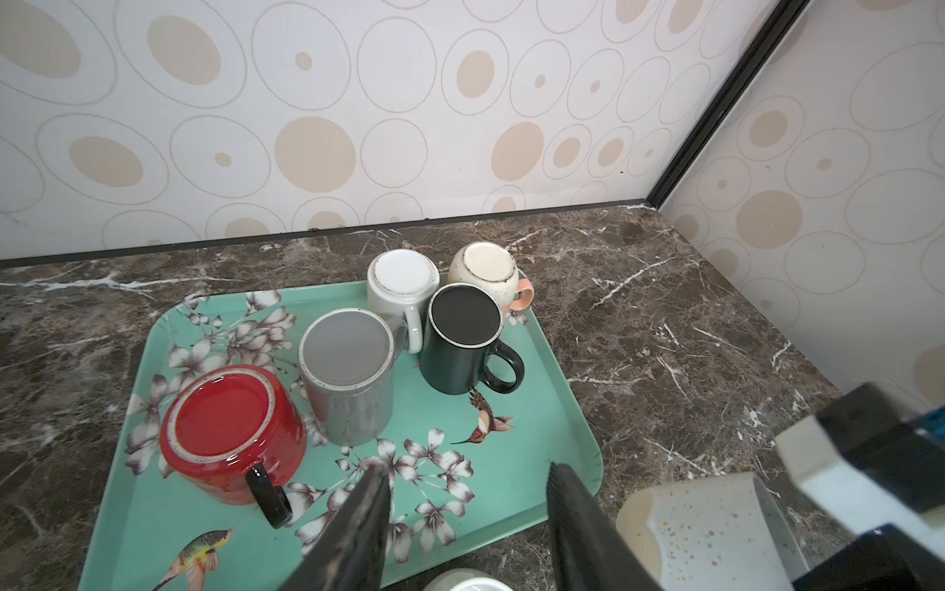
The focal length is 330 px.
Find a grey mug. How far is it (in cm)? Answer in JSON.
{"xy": [352, 404], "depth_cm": 26.8}
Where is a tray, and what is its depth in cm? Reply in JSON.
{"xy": [537, 399], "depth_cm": 41.0}
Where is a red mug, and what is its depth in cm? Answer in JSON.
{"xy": [230, 425], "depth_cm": 24.9}
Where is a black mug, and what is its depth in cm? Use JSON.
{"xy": [463, 352], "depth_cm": 32.5}
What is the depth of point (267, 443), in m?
0.252
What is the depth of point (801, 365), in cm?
54.9
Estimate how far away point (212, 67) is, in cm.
35.7
